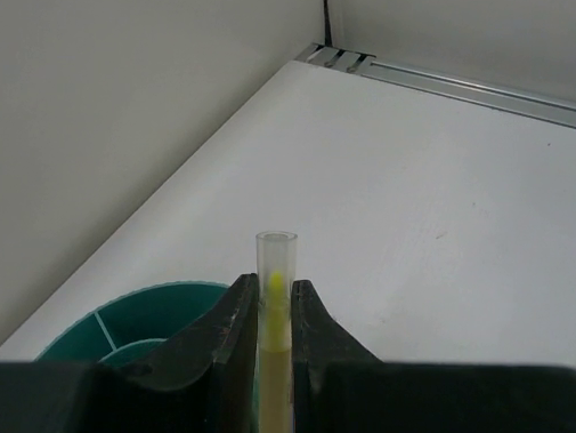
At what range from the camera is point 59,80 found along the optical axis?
300 millimetres

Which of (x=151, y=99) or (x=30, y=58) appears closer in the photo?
(x=30, y=58)

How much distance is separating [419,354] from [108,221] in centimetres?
27.0

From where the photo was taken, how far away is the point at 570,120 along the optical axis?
446 mm

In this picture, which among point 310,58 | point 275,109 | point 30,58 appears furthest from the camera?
point 310,58

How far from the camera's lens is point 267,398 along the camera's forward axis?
14.7 centimetres

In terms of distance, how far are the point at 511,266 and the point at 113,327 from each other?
27.1 cm

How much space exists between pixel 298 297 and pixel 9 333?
0.300m

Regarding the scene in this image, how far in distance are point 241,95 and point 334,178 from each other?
16.5cm

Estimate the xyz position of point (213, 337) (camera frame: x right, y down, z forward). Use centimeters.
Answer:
(-1.5, 2.5, 9.2)

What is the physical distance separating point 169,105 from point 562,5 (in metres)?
0.412

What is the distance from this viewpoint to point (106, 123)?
346 mm

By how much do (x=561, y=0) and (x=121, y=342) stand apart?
1.713 ft

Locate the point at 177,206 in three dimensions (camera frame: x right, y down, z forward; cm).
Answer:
(-9.6, -0.9, 39.0)

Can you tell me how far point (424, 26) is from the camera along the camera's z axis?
0.549m

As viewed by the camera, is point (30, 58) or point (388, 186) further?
point (388, 186)

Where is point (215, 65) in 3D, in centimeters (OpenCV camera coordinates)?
(-7.1, -14.6, 43.9)

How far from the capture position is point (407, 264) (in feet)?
1.087

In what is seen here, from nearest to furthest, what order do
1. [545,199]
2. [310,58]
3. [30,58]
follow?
1. [30,58]
2. [545,199]
3. [310,58]

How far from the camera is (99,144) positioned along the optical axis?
0.347m

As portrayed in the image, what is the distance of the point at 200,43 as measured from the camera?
0.409 meters

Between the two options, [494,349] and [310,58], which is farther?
[310,58]

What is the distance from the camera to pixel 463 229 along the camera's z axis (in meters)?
0.348
